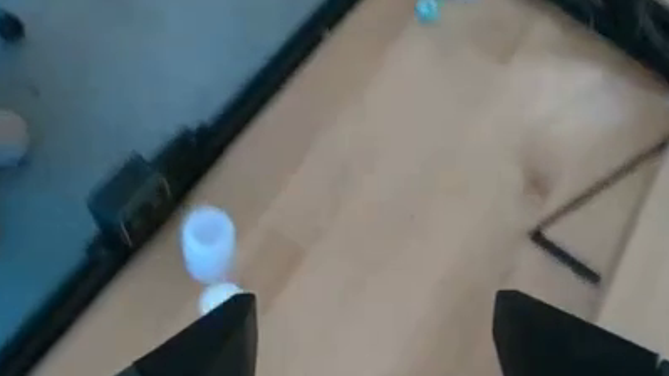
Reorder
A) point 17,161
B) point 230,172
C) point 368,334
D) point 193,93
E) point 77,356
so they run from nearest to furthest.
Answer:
point 77,356, point 368,334, point 230,172, point 17,161, point 193,93

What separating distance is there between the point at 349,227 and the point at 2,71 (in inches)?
46.19

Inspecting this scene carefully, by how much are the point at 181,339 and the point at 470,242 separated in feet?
1.247

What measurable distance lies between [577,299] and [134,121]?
3.589 ft

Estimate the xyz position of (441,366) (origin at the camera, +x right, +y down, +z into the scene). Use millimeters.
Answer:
(78, 130, 389)

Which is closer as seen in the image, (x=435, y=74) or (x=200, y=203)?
(x=200, y=203)

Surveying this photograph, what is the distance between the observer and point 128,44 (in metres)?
1.344

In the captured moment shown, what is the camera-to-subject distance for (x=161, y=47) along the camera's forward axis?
1359 mm

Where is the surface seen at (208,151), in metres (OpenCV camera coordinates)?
(-0.096, -0.027, 0.420)

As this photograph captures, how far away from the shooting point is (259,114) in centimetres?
44.8

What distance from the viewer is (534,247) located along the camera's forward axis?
1.467ft

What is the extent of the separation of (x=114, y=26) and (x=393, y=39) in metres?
1.066

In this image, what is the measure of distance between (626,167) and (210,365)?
1.694ft

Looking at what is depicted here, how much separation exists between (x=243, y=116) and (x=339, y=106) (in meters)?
0.081

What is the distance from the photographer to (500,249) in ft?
1.444

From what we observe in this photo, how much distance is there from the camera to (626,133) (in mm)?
519

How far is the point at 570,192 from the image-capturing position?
477mm

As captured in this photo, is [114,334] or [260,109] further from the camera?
[260,109]

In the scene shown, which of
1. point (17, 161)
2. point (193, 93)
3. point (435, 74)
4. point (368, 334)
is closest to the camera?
point (368, 334)

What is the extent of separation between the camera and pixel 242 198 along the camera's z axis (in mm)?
413

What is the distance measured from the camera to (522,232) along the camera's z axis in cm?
45.0

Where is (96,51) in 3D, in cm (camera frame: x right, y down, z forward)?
(-57.0, -32.5, 132.0)
